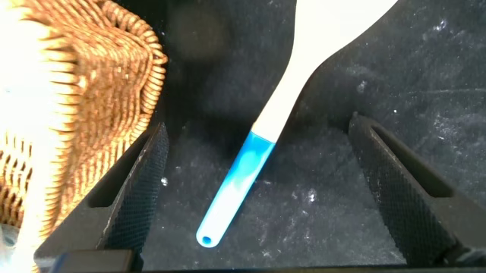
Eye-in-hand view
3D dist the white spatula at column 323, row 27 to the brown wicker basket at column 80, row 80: 3.8 inches.
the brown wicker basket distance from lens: 2.9 inches.
